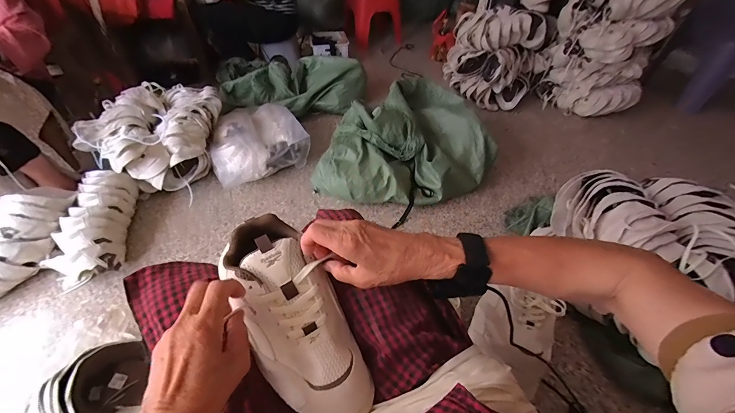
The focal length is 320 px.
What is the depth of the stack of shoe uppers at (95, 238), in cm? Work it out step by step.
Edge pixels: (125, 172), (64, 293)
Physical size ≈ 41.2 cm
Size in the image = √((125 − 64)² + (293 − 172)²) = 136 px
Distance from the camera = focal length × physical size / size in the image = 320 × 41.2 / 136 = 96.9 cm
